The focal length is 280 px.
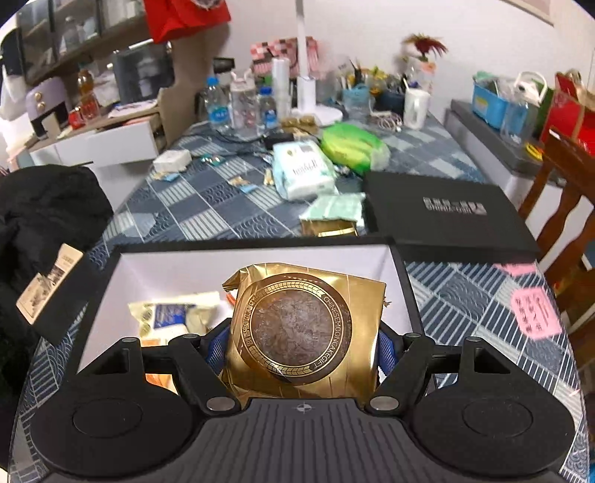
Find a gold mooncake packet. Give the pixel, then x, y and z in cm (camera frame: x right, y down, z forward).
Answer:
(303, 329), at (0.0, 2.9, 10.6)

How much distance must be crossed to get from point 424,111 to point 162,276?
32.20 inches

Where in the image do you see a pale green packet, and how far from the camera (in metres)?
(337, 208), 0.393 metres

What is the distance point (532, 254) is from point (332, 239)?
0.384 metres

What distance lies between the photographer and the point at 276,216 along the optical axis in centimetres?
47.3

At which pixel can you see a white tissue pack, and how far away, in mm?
(303, 171), 489 mm

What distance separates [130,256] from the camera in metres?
0.281

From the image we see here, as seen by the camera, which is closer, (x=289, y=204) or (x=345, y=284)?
(x=345, y=284)

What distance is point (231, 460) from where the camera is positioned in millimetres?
39

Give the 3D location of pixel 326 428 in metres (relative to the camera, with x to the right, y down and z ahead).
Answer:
(0.005, 0.036, 0.049)

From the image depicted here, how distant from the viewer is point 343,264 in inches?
11.64

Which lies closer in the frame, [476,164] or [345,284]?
[345,284]

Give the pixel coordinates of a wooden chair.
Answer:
(568, 192)

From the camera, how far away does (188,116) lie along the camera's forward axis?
874 millimetres

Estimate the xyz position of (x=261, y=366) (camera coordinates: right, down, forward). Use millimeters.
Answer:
(-16, 43, 100)

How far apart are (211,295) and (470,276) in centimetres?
36.8

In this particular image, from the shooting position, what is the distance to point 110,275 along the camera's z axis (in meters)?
0.257

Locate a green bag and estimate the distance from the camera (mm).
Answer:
(353, 145), 523 mm

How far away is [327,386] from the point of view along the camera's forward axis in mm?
100

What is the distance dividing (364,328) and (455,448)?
70 mm

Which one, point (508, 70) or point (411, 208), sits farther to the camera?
point (508, 70)

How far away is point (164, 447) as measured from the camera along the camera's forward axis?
0.127ft

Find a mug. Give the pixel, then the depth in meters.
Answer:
(415,106), 0.697 meters
